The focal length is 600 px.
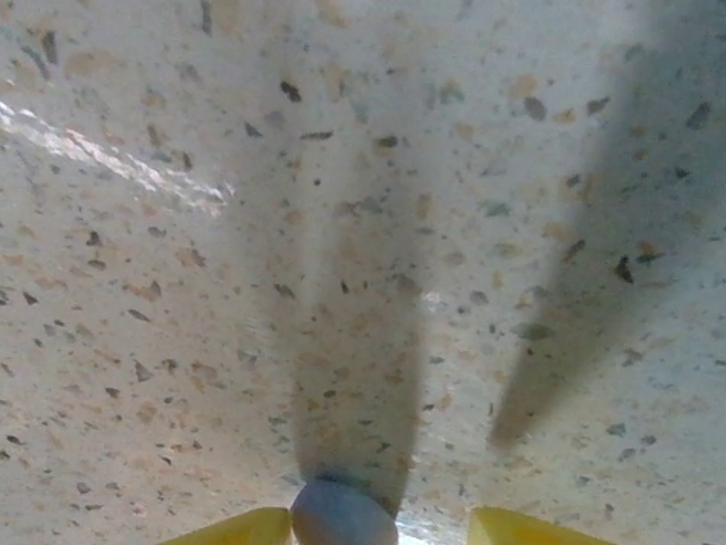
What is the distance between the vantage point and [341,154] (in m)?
0.06

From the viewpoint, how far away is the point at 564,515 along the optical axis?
90 mm

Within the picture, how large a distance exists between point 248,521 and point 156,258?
3.8 centimetres

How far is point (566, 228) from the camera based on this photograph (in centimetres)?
6.4

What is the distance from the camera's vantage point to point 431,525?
3.77 inches

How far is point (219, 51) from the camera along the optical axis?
0.192ft

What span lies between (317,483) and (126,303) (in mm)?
39

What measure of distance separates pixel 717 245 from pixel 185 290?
0.06 metres

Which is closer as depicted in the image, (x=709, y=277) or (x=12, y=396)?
(x=709, y=277)

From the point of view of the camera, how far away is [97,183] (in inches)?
2.69

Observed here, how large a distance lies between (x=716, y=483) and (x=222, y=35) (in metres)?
0.09

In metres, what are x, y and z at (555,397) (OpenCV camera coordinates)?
(0.025, 0.016, 0.077)

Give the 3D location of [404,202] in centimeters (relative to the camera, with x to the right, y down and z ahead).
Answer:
(0.4, -0.7, 6.5)

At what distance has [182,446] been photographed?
0.09 m

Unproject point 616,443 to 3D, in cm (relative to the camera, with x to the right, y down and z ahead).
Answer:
(3.5, 2.4, 8.0)

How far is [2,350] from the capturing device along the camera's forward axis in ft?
0.28

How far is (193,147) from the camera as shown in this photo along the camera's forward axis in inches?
2.53

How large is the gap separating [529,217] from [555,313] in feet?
0.04

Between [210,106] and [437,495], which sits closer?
[210,106]
